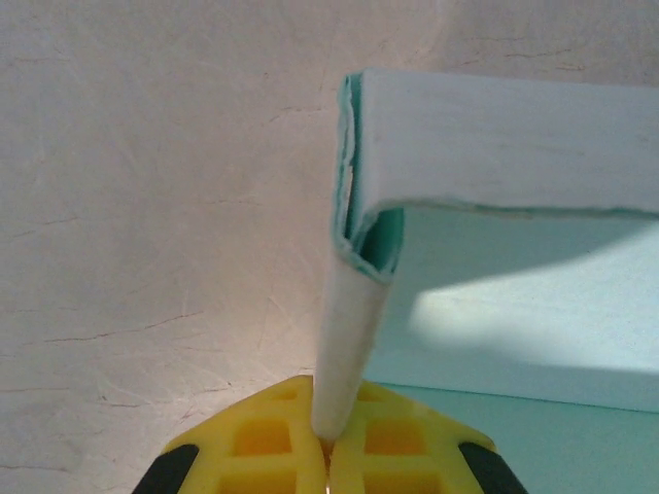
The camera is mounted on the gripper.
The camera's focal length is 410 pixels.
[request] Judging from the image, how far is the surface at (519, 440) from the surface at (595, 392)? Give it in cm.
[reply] The distance is about 3.4 centimeters.
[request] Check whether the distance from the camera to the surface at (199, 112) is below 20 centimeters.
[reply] Yes
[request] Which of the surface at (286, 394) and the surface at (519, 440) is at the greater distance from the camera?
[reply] Looks like the surface at (519, 440).
